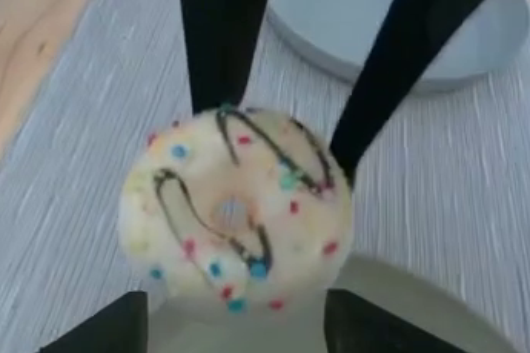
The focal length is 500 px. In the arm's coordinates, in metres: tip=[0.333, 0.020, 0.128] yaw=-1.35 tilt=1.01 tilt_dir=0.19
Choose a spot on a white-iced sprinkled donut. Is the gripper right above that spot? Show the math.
White-iced sprinkled donut: at (234, 160)
Going straight down, the gripper lands at: (241, 316)
Offset right in the picture ≈ -0.004 m
Offset up in the picture ≈ 0.020 m
Picture right, in the arm's axes = (cos(yaw), sin(yaw)) = (cos(-1.35), sin(-1.35)) = (0.219, -0.976)
Picture up, in the arm's axes = (-sin(yaw), cos(yaw)) = (0.976, 0.219)
Move = offset right * picture right + offset up * picture up = -0.004 * (0.219, -0.976) + 0.020 * (0.976, 0.219) = (0.019, 0.008) m
Goal = tip + move = (0.333, 0.020) + (0.019, 0.008) = (0.352, 0.028) m
Distance to move = sqrt(0.019^2 + 0.008^2) = 0.021 m
Lined up (within 0.02 m)? 0.021 >= 0.02, so no
